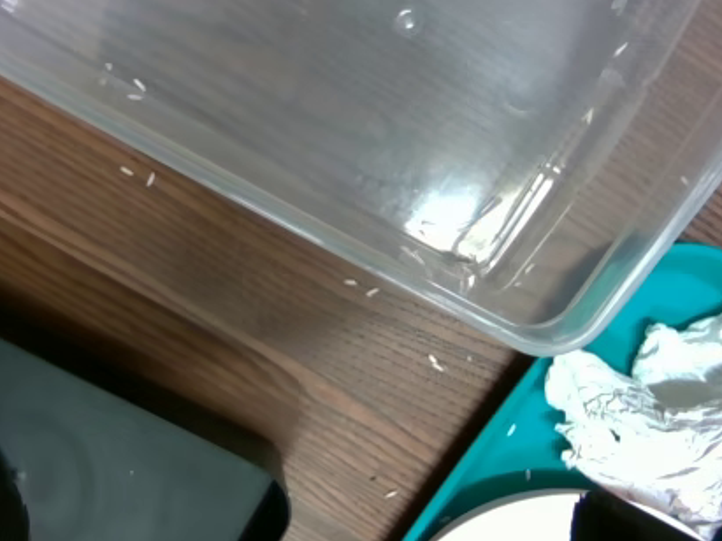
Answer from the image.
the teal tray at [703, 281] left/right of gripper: right
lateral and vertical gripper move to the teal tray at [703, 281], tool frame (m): right by 0.189, down by 0.032
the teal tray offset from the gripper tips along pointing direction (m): 0.173
